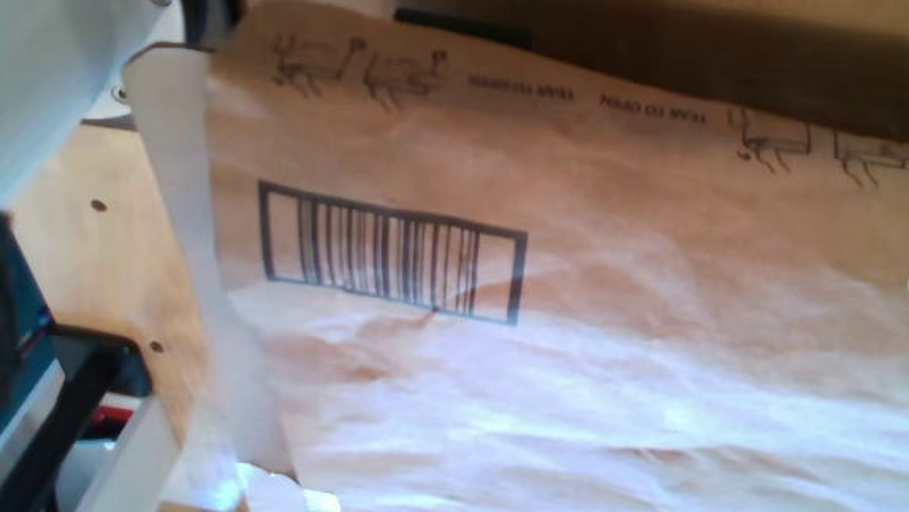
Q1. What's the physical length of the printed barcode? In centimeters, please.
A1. 7.3

